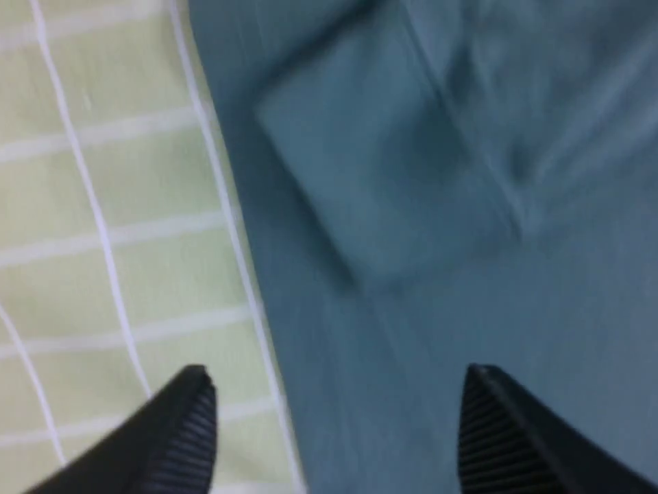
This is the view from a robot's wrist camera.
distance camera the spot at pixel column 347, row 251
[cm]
21.9 cm
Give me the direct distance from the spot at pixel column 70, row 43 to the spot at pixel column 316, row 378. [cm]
14.6 cm
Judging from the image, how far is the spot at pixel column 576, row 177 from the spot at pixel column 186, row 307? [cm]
14.4 cm
